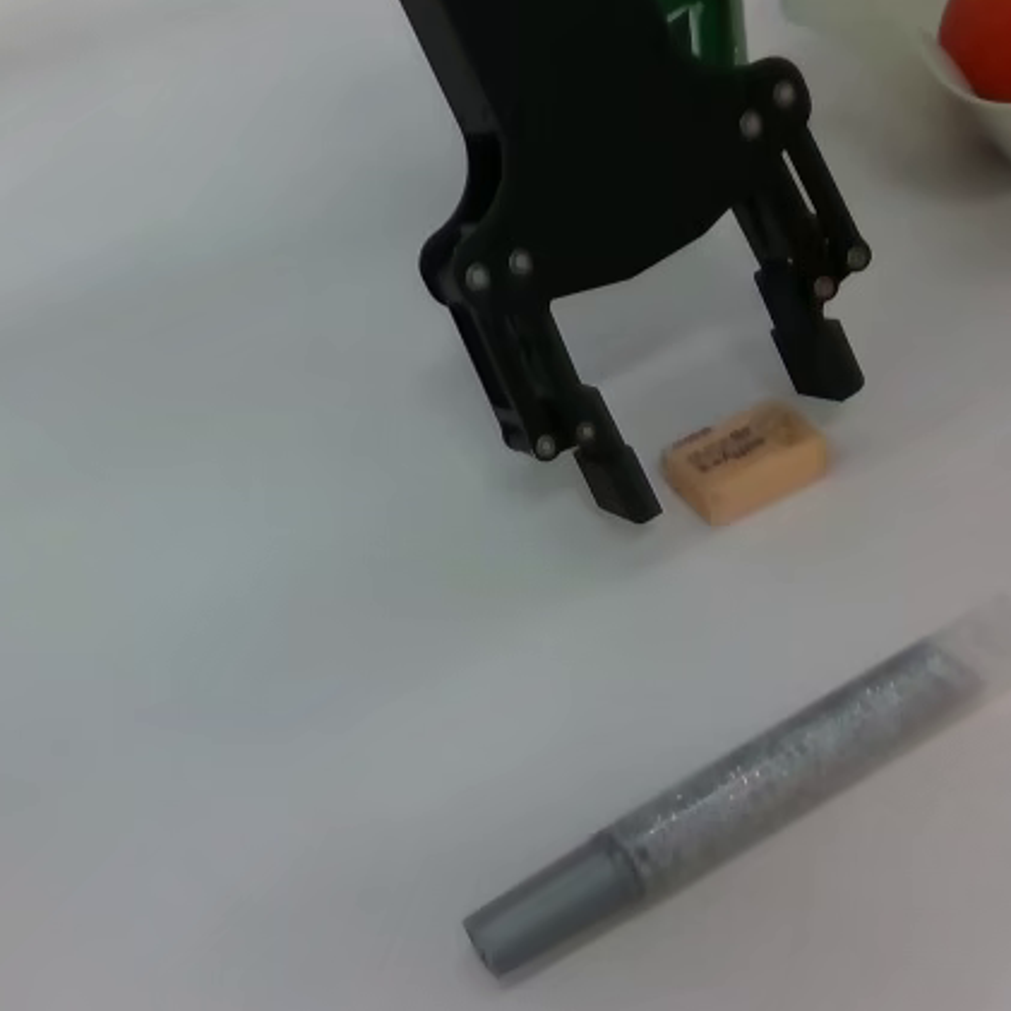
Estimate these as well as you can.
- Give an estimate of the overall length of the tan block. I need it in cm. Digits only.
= 3.5
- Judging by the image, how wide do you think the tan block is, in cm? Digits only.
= 2.3
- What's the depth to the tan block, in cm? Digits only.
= 34.4
